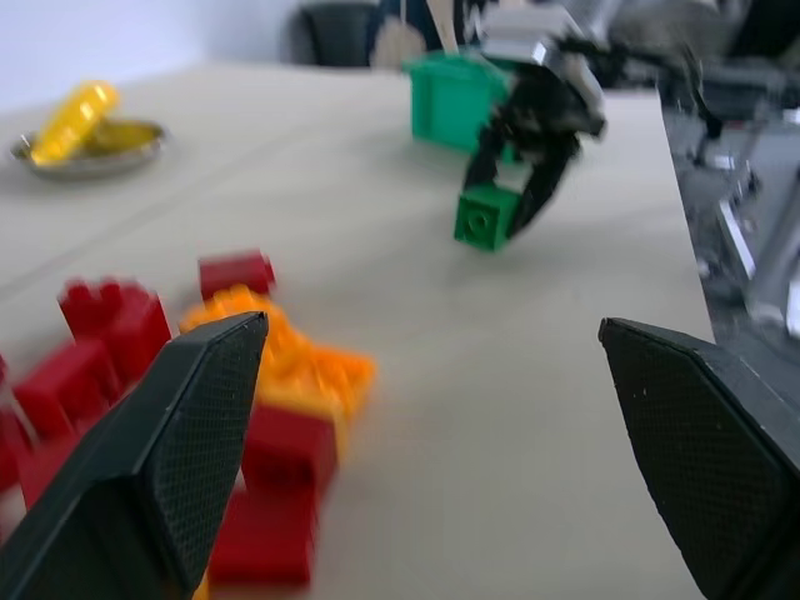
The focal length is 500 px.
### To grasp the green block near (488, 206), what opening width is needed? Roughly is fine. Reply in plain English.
About 4 cm across.

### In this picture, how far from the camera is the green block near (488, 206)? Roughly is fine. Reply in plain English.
Looks like 32 cm.

